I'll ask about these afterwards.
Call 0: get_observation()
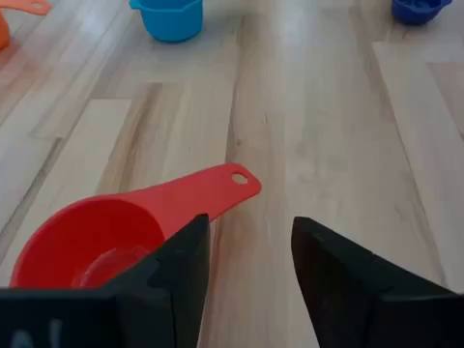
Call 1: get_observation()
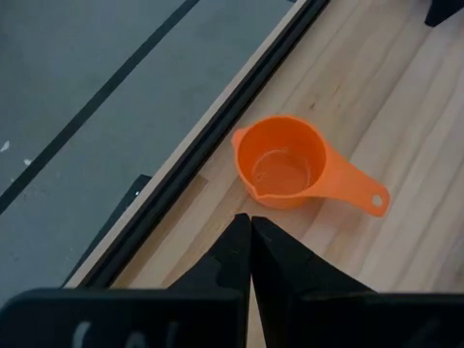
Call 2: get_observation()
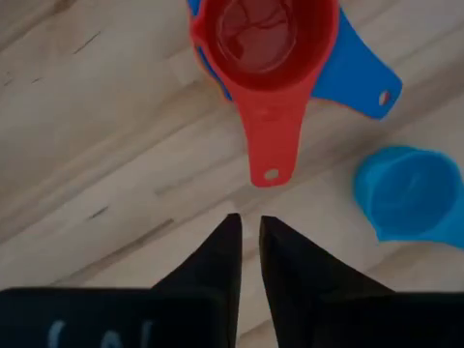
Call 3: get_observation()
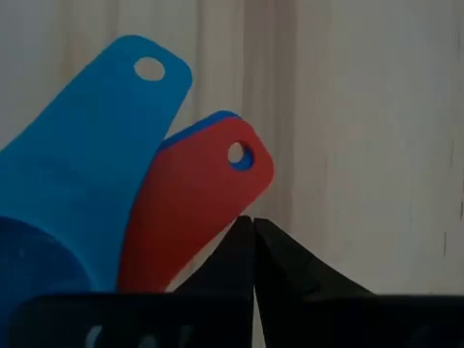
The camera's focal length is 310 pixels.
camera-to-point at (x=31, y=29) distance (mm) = 140
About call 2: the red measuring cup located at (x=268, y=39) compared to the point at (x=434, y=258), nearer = red measuring cup located at (x=268, y=39)
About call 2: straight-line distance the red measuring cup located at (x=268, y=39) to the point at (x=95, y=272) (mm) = 244
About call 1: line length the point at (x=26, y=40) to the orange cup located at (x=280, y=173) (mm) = 2122
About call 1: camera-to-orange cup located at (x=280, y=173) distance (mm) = 337
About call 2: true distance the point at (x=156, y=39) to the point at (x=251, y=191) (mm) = 139
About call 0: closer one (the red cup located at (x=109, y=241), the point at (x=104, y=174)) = red cup located at (x=109, y=241)
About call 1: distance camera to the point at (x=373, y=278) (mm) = 285
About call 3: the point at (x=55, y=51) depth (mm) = 141
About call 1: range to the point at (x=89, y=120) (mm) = 1517
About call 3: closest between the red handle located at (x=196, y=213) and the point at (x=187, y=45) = red handle located at (x=196, y=213)
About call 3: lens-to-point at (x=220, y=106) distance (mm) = 155
